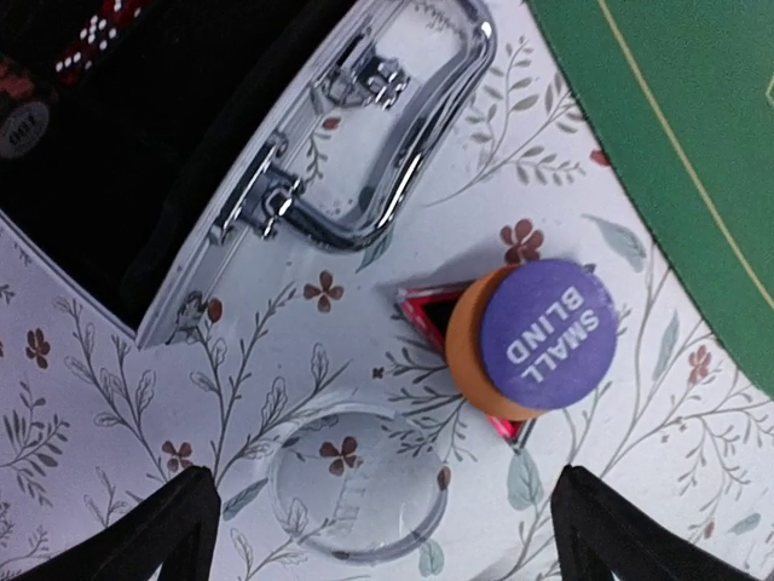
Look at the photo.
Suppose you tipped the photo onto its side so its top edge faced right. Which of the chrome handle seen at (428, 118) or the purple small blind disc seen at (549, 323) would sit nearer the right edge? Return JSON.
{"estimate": "the chrome handle"}

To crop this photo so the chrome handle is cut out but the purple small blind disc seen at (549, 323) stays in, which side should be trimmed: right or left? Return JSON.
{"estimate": "left"}

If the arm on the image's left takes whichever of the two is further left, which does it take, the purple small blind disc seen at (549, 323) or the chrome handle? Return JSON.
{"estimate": "the chrome handle"}

